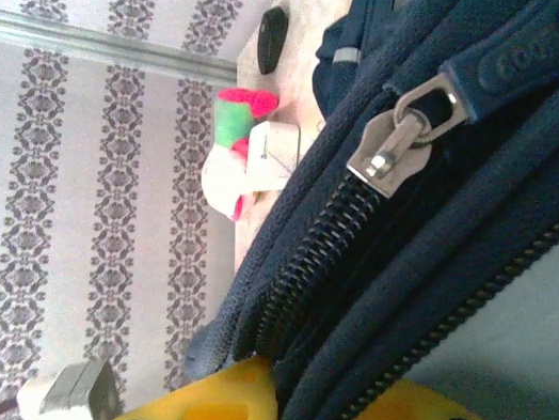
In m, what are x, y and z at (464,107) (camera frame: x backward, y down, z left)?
(-0.061, -0.015, -0.027)

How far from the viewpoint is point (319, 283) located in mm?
70

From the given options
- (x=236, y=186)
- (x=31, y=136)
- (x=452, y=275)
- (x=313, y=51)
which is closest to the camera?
(x=452, y=275)

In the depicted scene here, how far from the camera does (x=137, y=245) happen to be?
0.751 meters

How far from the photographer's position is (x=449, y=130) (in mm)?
64

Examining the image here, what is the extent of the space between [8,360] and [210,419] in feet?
2.381

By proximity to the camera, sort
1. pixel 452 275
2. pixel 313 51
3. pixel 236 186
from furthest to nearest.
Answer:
pixel 236 186 → pixel 313 51 → pixel 452 275

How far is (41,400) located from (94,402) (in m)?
0.024

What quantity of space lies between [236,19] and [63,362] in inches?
25.25

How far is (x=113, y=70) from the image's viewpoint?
79.1 centimetres

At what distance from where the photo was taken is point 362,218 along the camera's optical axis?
67 mm

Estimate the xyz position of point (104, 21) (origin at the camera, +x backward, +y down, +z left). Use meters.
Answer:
(-0.736, -0.331, 0.309)

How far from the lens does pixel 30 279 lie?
0.671m

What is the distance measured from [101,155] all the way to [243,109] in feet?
1.034

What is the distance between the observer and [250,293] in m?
0.077

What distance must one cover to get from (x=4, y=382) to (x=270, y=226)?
74.2 cm

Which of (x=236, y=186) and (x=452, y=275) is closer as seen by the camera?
(x=452, y=275)

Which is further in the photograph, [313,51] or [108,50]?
[108,50]

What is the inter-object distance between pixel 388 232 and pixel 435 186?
0.010 metres

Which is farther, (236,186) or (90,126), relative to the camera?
(90,126)

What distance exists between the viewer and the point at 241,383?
74 mm

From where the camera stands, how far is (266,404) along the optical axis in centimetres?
6.7

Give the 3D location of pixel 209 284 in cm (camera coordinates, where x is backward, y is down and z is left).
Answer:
(-79.0, 14.1, 13.2)
